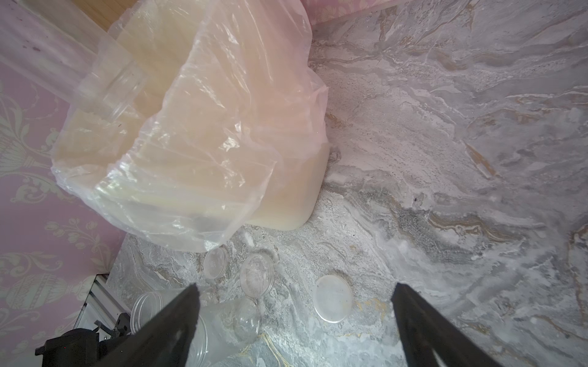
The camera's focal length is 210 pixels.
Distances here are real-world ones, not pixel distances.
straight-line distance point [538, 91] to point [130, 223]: 45 centimetres
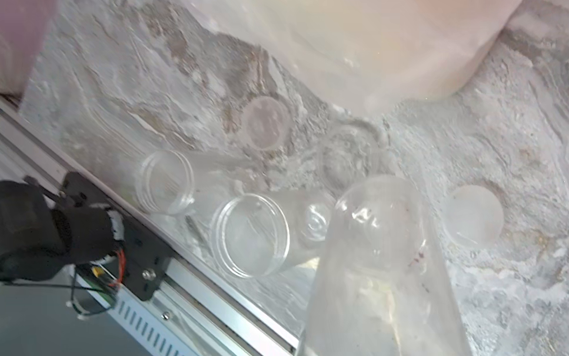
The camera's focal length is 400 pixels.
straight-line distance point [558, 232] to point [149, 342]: 48 centimetres
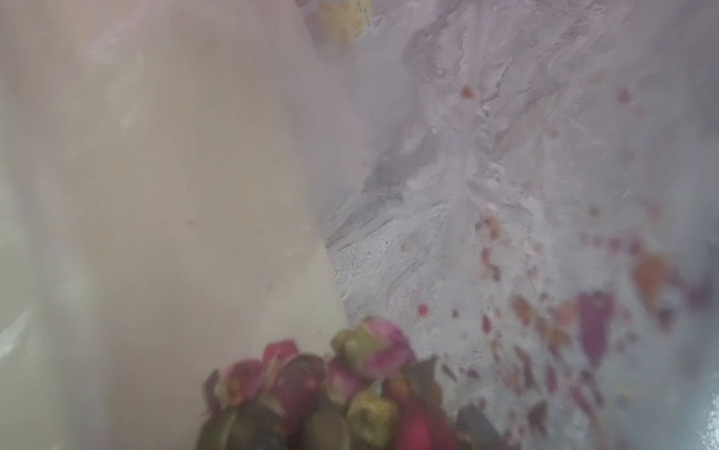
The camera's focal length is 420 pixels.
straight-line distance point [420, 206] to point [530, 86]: 19 centimetres
